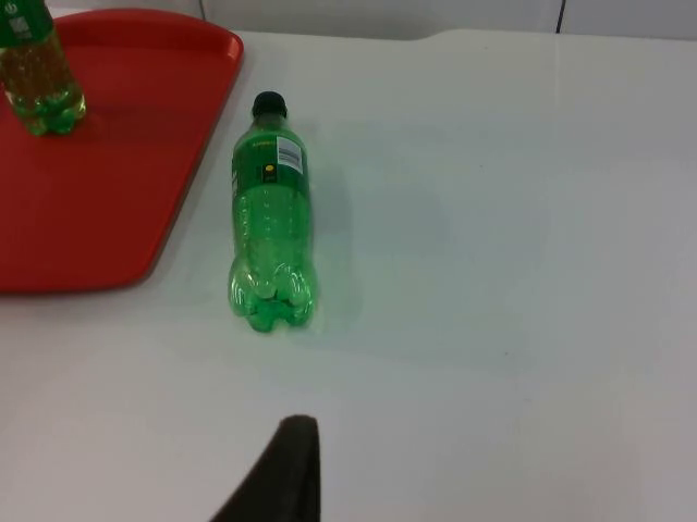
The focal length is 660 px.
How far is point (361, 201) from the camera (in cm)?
56.0
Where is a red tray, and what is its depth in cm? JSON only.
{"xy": [90, 198], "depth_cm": 57.3}
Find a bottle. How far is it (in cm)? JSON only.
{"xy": [272, 283], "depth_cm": 46.5}
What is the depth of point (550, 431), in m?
0.416
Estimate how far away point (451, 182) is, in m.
0.570
